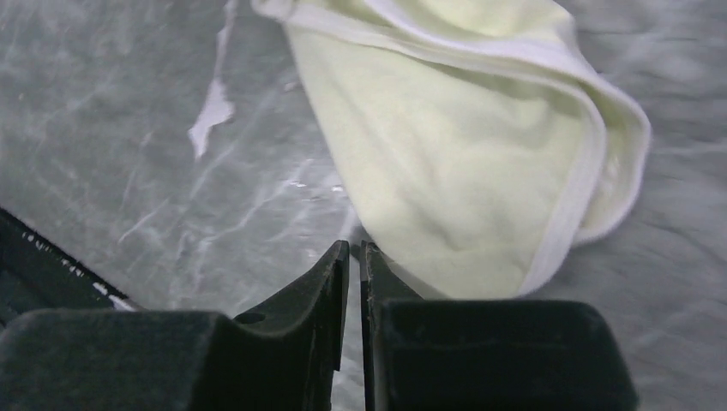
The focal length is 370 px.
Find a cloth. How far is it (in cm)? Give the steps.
Location: (488, 140)
Opposite edges: (339, 172), (579, 51)
Apparent size = sqrt((579 - 339)^2 + (172 - 51)^2) = 269 px
Actual size: about 9.0 cm
Depth = focal length * actual size / apparent size = 370 * 9.0 / 269 = 12.4 cm
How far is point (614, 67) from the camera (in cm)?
11.0
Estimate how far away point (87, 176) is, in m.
0.204
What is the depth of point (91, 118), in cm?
19.2
